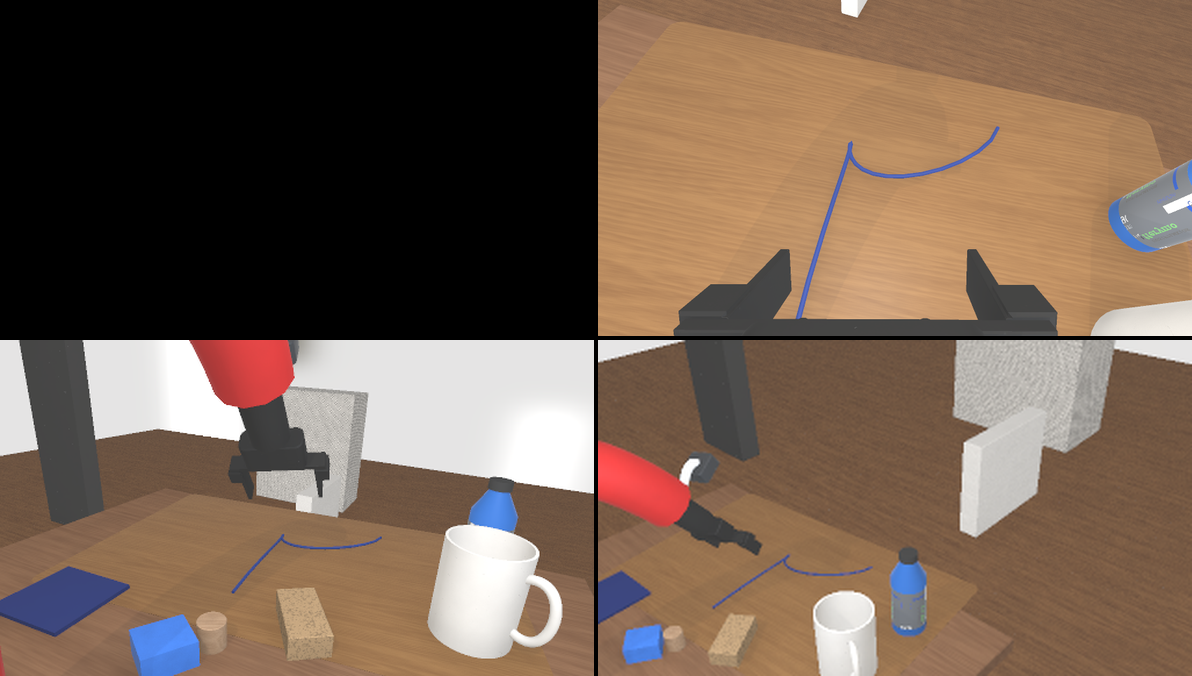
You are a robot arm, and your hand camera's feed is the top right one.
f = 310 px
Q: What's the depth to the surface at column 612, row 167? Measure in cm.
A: approx. 29.1 centimeters
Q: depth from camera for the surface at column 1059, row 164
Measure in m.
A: approx. 0.352 meters
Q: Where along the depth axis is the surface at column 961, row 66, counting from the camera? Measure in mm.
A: approx. 1670 millimeters
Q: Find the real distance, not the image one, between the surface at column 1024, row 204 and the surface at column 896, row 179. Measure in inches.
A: approx. 5.3 inches
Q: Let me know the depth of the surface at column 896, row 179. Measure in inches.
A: approx. 12.6 inches
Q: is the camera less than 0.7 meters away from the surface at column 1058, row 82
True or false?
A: false
